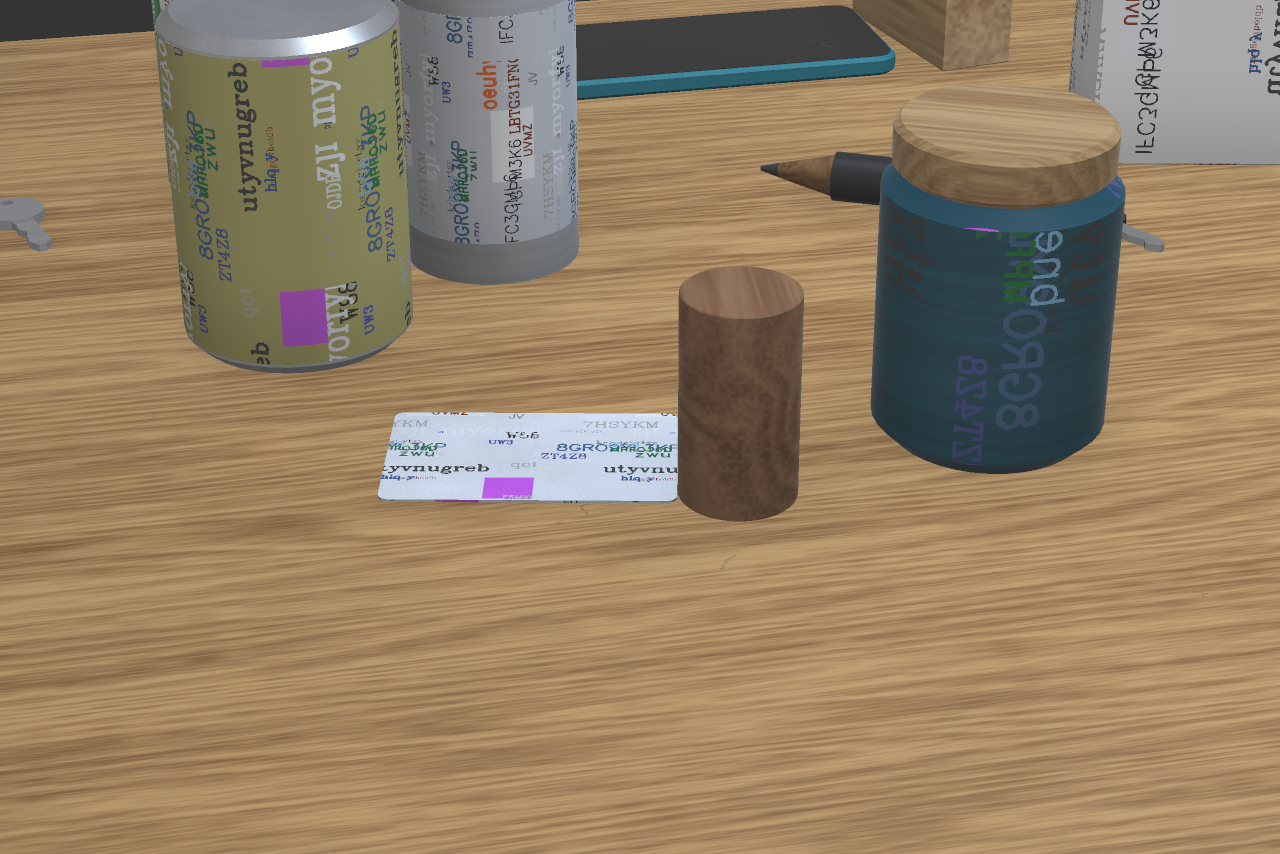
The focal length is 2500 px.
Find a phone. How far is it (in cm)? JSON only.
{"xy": [726, 51], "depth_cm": 103.3}
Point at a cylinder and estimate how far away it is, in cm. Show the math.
Pixel: (739, 392)
Edge pixels: (737, 520), (742, 266)
Apparent size = √((742 - 737)² + (520 - 266)²) = 254 px
Actual size ≈ 7.1 cm
Distance from the camera = focal length · actual size / apparent size = 2500 · 7.1 / 254 = 69.9 cm
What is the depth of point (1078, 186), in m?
0.690
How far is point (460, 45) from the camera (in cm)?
81.0
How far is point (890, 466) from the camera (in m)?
0.735
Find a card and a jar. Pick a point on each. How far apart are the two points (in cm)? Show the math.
Card: at (531, 458), depth ≈ 73.8 cm
Jar: at (997, 276), depth ≈ 69.5 cm
Gap across the image ≈ 14.1 cm
Depth gap = 73.8 - 69.5 = 4.3 cm
Distance = √(gap across the image² + depth gap²) = √(14.1² + 4.3²) = 14.7 cm
